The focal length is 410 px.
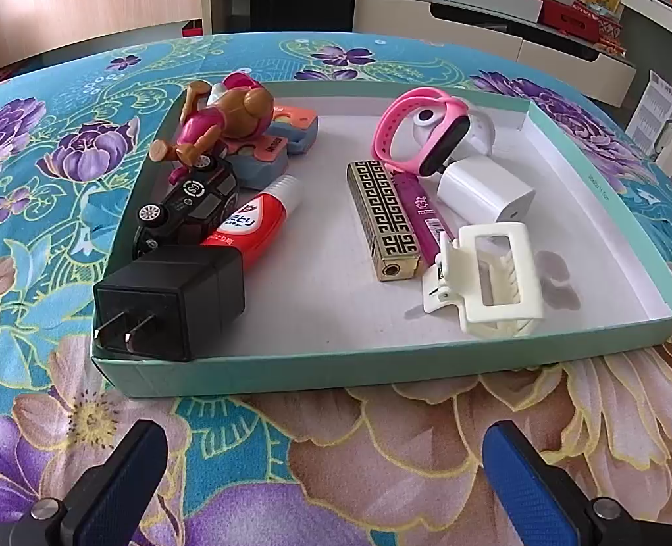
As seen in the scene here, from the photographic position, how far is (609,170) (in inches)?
11.70

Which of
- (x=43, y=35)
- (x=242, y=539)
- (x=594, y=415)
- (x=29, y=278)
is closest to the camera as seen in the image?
(x=242, y=539)

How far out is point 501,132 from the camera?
1.028ft

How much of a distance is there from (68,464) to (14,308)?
0.326 ft

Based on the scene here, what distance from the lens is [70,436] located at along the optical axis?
0.421 ft

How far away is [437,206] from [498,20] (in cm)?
144.3

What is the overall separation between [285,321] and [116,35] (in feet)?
5.749

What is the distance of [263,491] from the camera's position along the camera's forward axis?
0.414 feet

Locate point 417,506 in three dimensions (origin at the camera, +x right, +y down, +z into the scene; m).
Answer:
(0.030, 0.083, 0.125)

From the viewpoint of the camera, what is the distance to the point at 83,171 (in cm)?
24.8

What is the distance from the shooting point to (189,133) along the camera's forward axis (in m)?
0.193

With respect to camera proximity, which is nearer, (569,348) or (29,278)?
(569,348)

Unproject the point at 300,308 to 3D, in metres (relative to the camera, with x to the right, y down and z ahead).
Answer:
(-0.016, 0.016, 0.180)

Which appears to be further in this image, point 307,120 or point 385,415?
point 307,120

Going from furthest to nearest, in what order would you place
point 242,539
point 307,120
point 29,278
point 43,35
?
point 43,35
point 307,120
point 29,278
point 242,539

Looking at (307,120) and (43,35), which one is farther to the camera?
(43,35)

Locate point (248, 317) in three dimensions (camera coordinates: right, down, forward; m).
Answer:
(-0.039, 0.019, 0.175)

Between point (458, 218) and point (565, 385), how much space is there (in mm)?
111

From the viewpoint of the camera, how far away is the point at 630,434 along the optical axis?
0.143 meters

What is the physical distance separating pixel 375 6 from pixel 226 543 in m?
1.438

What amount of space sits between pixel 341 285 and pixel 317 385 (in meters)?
0.055

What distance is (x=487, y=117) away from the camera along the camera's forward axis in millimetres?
241

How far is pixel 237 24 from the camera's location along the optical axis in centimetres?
128.3
